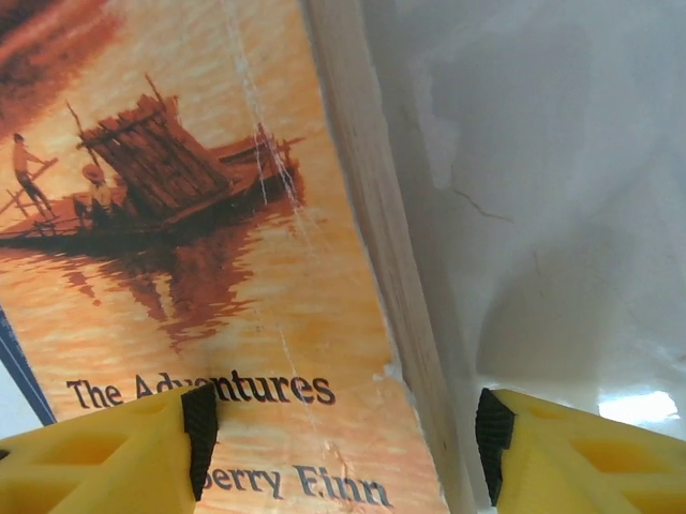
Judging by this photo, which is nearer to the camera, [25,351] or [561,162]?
[561,162]

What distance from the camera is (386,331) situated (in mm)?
74

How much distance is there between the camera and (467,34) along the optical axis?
8.1cm

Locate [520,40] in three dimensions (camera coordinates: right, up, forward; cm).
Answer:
(3.4, 4.1, 7.9)

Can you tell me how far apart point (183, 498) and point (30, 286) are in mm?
64

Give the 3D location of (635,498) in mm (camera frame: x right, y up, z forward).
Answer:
(41, -34, 58)

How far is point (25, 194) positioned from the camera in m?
0.092

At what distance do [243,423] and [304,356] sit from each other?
1.01 inches

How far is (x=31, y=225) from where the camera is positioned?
0.095 meters

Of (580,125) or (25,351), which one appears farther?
(25,351)

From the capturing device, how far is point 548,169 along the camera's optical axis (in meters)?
0.085

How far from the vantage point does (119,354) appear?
0.099m

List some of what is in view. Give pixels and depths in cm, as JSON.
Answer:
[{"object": "orange paperback", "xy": [193, 268], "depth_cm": 8.4}]

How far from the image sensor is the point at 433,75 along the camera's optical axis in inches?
3.35

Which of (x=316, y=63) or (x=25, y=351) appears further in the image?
(x=25, y=351)

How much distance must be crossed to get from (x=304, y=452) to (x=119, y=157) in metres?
0.071

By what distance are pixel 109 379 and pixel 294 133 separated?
7.9cm

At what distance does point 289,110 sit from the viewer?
0.219 ft
